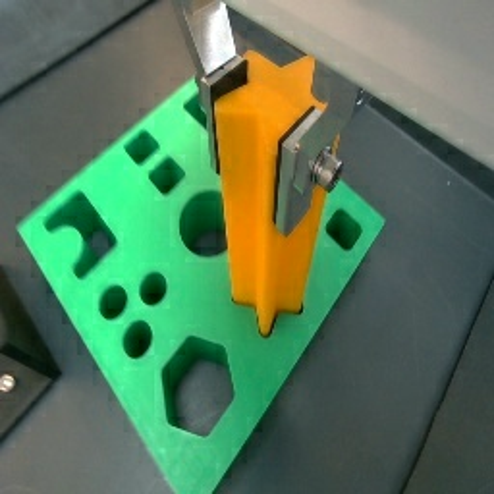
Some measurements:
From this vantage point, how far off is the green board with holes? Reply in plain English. Close to 0.254 m.
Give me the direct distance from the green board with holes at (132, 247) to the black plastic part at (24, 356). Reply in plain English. About 0.097 m apart.
